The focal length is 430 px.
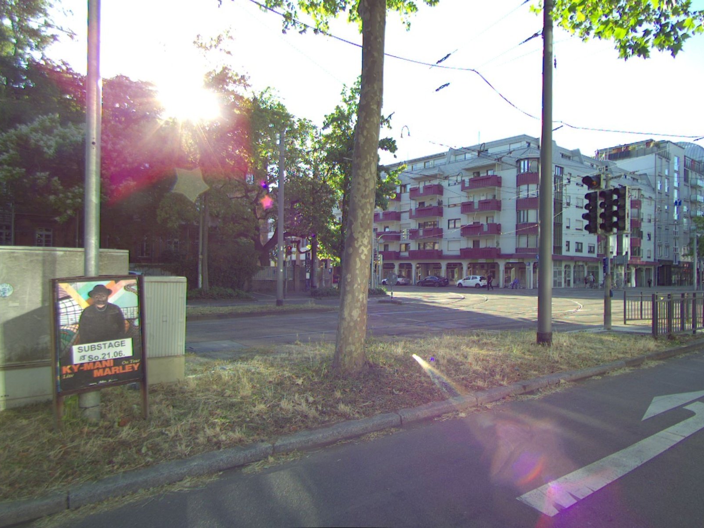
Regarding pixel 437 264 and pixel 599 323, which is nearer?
pixel 599 323

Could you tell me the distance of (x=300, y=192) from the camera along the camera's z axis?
1069 inches

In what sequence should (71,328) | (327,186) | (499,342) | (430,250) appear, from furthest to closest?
(430,250), (327,186), (499,342), (71,328)

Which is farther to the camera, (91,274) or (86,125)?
(91,274)

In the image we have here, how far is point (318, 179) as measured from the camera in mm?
28155

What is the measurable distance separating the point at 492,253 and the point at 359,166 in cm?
4963

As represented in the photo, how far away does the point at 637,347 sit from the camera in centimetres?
778

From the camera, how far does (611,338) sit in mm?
8577

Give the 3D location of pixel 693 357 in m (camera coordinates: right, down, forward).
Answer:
(5.98, 1.56, 7.67)

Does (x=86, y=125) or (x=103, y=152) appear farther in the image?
(x=103, y=152)

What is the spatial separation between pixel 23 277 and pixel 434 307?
1526 centimetres

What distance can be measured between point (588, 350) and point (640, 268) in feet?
247

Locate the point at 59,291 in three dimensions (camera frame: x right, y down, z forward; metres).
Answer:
(-2.26, 0.20, 3.31)

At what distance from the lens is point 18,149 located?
21566mm

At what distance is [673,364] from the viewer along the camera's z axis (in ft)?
23.4

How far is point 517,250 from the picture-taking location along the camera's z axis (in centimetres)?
4978

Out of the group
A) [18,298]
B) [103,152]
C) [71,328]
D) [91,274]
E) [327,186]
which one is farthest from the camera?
[327,186]

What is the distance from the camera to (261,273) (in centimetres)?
3004

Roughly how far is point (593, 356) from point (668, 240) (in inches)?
3453

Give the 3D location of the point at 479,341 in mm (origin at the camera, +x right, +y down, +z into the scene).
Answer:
(2280, 1330, 7784)

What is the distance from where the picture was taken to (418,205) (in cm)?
5892

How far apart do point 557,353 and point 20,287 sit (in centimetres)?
705

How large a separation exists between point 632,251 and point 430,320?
66.7 m
